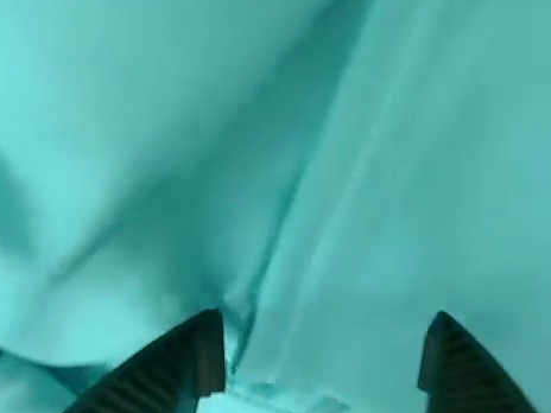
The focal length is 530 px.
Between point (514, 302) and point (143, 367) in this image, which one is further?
point (514, 302)

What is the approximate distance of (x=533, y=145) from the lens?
0.413 ft

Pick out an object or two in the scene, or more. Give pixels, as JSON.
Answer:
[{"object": "teal shirt", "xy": [115, 128]}]

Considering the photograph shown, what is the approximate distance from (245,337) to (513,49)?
0.291 feet

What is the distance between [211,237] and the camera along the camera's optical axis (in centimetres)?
12.7

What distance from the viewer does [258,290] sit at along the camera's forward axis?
13.1 centimetres

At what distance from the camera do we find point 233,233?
128 mm

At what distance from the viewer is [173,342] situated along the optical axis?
0.366 feet

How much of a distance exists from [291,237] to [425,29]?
0.053 metres

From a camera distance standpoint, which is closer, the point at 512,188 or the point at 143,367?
the point at 143,367

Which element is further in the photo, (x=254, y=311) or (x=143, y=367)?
(x=254, y=311)

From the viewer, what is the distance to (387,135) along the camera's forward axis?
0.122 meters

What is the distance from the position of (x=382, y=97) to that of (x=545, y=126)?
0.124 ft

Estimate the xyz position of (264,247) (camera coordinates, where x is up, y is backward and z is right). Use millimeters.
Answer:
(-10, -130, -3)

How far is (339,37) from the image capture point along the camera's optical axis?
0.381 ft

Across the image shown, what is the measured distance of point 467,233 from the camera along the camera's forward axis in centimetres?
13.1

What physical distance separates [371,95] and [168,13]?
46 millimetres

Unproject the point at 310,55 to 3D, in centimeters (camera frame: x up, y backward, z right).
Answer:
(3.2, -11.6, 0.7)
